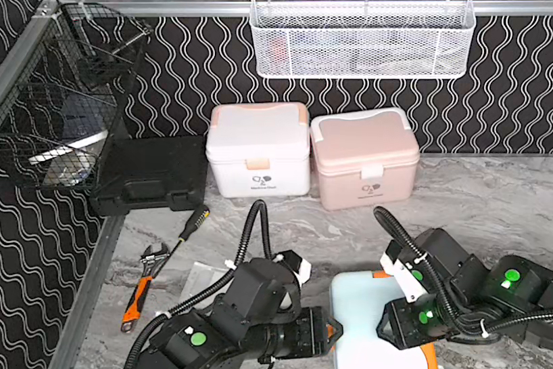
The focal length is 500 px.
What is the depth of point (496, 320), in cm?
51.8
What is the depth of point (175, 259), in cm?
104.8
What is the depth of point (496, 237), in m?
1.086
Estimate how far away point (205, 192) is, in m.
1.165
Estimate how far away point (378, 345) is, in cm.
76.7
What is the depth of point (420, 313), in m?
0.653
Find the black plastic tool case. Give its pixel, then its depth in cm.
(140, 174), 113.2 cm
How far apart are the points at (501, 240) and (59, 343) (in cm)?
92.1
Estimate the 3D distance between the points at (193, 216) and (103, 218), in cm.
24.3
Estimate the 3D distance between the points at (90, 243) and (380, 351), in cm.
71.2
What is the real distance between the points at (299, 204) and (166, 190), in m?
0.288
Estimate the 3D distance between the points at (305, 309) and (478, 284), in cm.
22.8
